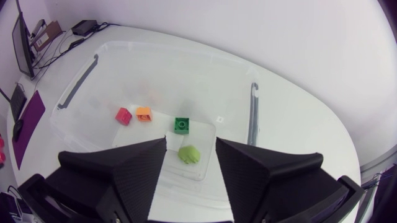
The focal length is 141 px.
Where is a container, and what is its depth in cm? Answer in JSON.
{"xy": [185, 55], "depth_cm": 20.5}
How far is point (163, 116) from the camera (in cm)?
33.6
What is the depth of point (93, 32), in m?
0.59
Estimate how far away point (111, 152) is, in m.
0.06
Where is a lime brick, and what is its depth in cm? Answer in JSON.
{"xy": [189, 154], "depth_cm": 26.0}
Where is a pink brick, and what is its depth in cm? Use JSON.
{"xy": [123, 115], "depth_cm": 29.4}
